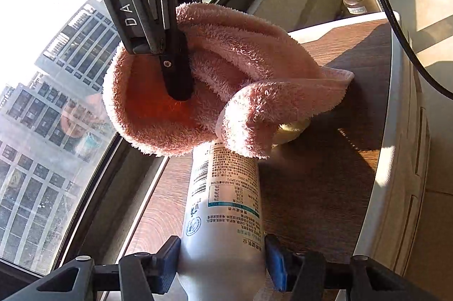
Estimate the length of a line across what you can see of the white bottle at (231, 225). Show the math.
Actual span ≈ 4.3 cm
Edges: (183, 229), (261, 224)
Span in the image = √((261 − 183)² + (229 − 224)²) = 78 px
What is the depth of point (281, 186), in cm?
21.2
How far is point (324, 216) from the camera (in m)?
0.176
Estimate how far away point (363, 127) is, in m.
0.183
